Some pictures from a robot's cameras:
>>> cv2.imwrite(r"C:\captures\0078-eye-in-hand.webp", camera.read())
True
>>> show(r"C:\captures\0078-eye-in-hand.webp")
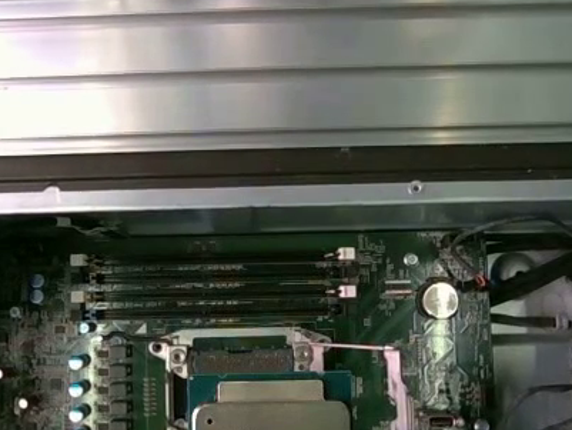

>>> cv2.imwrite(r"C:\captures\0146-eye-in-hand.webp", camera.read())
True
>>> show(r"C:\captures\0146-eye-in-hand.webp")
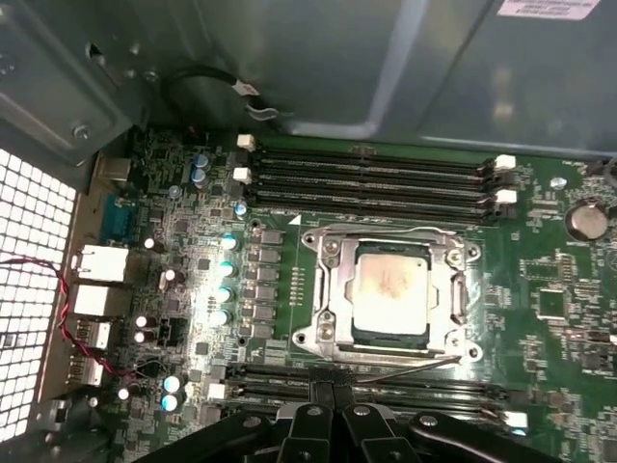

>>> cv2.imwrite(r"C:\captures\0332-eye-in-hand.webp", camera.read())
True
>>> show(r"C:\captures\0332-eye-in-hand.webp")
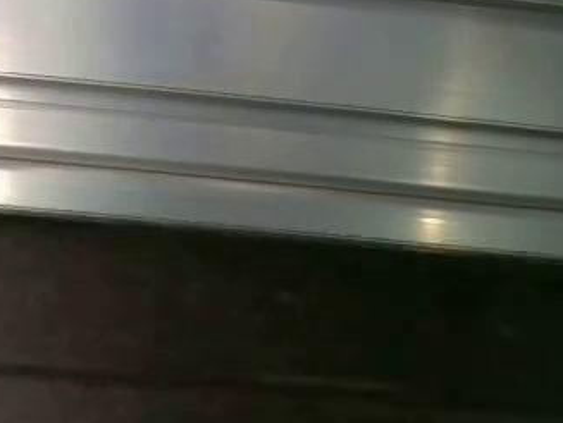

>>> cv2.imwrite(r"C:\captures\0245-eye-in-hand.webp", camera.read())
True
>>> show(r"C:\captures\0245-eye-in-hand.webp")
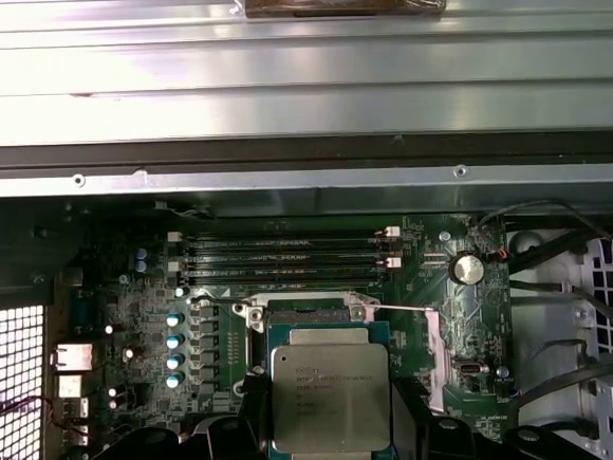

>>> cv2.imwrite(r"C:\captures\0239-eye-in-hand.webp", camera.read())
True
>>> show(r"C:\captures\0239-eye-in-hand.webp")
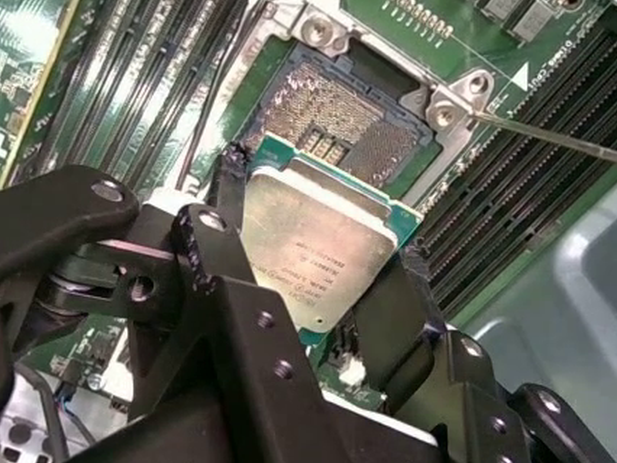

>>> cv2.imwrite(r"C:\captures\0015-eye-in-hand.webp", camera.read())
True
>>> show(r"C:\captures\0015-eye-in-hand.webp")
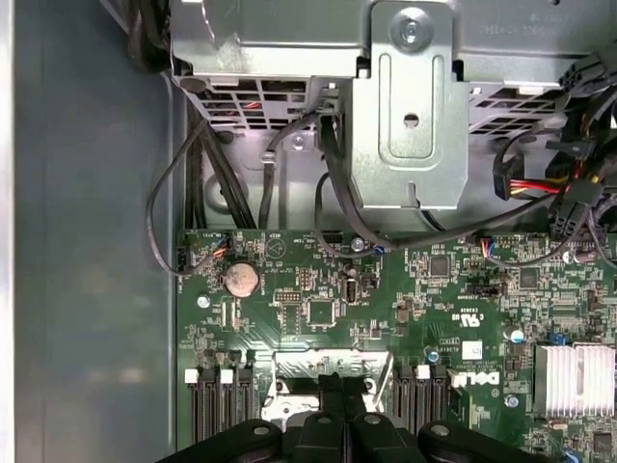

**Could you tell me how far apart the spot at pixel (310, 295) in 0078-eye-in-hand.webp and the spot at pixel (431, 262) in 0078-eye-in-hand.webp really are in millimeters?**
73 mm

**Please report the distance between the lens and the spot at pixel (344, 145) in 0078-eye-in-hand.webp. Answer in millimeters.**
358 mm

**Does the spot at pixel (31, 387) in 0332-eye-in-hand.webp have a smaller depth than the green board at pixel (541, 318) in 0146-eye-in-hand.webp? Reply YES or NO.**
YES

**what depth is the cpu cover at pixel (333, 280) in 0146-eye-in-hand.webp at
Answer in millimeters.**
210 mm

